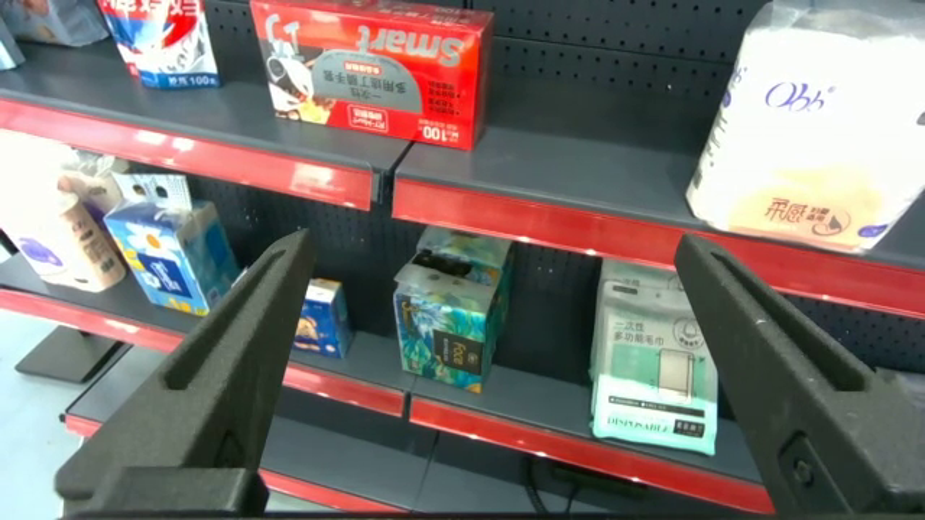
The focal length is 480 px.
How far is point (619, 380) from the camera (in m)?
0.67
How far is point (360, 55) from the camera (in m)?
0.46
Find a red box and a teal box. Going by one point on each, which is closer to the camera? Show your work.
Red box: at (377, 64), depth ≈ 46.0 cm
Teal box: at (171, 240), depth ≈ 66.6 cm
Comparison: 46.0 < 66.6
Closer: red box
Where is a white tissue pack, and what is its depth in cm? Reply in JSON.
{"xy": [811, 175], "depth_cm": 36.9}
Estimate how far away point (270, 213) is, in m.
0.85
